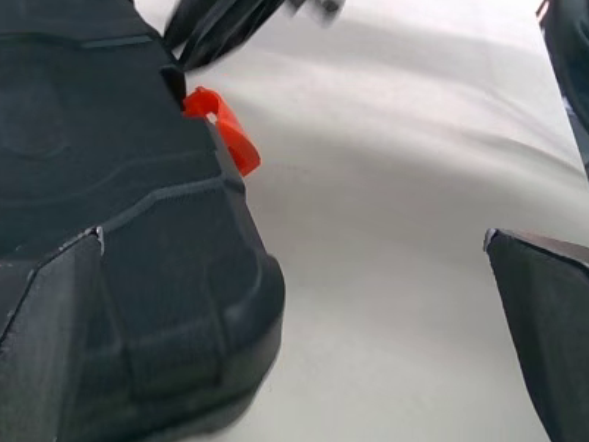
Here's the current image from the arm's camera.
> Find the depth of the surface at (488, 49). Measure in centimetres.
Approximately 43.5 centimeters.
> Find the depth of the surface at (243, 372). Measure in centimetres.
Approximately 16.1 centimeters.
> Find the depth of the surface at (16, 161). Measure in centimetres.
Approximately 17.6 centimeters.
> Find the depth of the surface at (50, 132). Measure in centimetres.
Approximately 18.8 centimeters.
> Find the depth of the surface at (176, 264). Measure in centimetres.
Approximately 16.4 centimeters.
> Find the depth of the surface at (403, 163). Measure in centimetres.
Approximately 31.4 centimeters.
> please estimate depth for the surface at (148, 242)
Measure in centimetres.
Approximately 16.7 centimeters.
